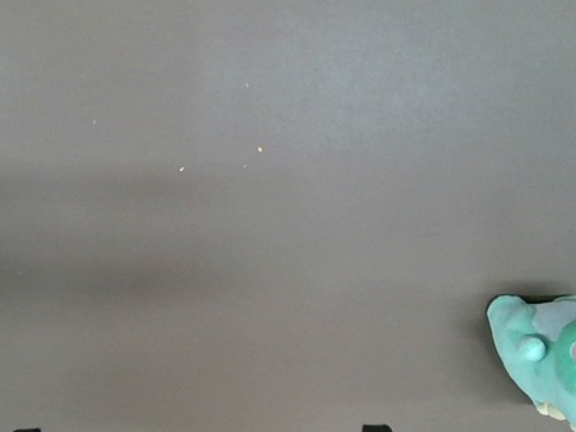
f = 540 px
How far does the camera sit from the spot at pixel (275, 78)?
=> 53.0 cm
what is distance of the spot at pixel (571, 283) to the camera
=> 58.4 cm
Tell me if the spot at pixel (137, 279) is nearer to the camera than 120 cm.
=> yep
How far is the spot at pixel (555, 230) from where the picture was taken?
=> 57.4 cm
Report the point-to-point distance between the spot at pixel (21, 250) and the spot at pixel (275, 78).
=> 31.5 cm
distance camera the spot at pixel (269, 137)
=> 53.9 cm
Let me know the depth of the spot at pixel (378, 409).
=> 59.6 cm
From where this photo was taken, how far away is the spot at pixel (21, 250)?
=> 54.1 cm
